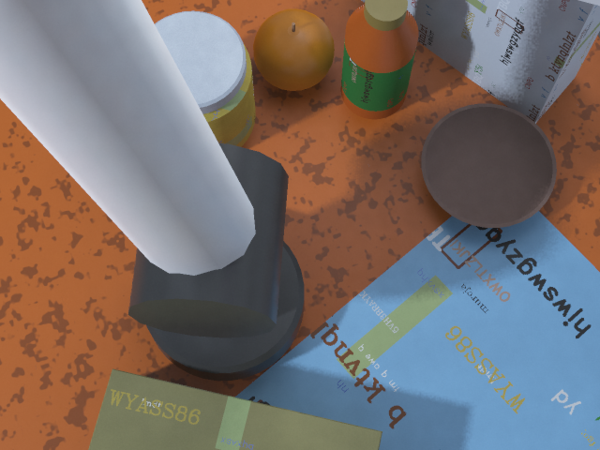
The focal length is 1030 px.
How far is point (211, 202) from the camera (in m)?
0.530
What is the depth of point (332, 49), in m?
0.811
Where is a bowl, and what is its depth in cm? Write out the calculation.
Position in the image: (488, 165)
Edges: (441, 118), (535, 212)
Size in pixels = √((535 − 441)² + (212 − 118)²) = 133 px
True size ≈ 10.3 cm
Depth = focal length × true size ÷ size in pixels = 1030 × 10.3 ÷ 133 = 79.8 cm
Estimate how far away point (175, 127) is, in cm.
45.9
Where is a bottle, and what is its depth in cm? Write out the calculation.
Position in the image: (378, 57)
Edges: (343, 56), (412, 61)
Size in pixels = √((412 − 343)² + (61 − 56)²) = 69 px
True size ≈ 5.2 cm
Depth = focal length × true size ÷ size in pixels = 1030 × 5.2 ÷ 69 = 77.6 cm
